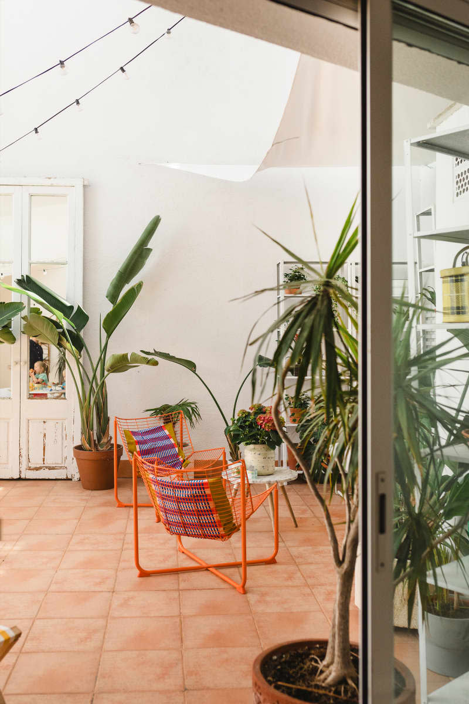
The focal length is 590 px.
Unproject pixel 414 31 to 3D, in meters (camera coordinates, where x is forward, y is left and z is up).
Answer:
(1.62, -0.49, 0.87)

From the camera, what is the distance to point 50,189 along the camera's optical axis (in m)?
5.99

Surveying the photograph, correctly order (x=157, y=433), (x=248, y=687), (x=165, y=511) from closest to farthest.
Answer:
(x=248, y=687)
(x=165, y=511)
(x=157, y=433)

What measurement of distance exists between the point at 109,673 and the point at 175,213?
4.67 m

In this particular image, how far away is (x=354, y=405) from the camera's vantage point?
1825mm

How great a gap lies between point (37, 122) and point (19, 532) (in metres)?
4.01

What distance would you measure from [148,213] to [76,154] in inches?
36.7

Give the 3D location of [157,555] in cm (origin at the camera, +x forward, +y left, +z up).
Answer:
(389, 50, -133)

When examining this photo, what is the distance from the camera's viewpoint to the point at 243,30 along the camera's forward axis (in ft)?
5.66

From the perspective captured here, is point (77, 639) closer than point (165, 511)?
Yes

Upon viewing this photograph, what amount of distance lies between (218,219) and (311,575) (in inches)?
154

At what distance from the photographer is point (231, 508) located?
10.9 ft

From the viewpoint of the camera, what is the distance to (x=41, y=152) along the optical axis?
6035mm

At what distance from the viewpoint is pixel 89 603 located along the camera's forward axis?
318 centimetres

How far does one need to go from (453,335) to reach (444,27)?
2.88 ft

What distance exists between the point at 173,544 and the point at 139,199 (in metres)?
3.62

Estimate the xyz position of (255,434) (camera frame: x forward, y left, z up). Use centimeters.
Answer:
(406, -14, -56)

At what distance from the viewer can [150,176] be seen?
6.19 meters

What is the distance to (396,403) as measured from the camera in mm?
1545

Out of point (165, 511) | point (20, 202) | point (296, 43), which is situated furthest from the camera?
point (20, 202)

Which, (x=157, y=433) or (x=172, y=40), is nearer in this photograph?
(x=157, y=433)

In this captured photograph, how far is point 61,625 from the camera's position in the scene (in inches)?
115

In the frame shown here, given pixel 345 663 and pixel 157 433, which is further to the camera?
pixel 157 433
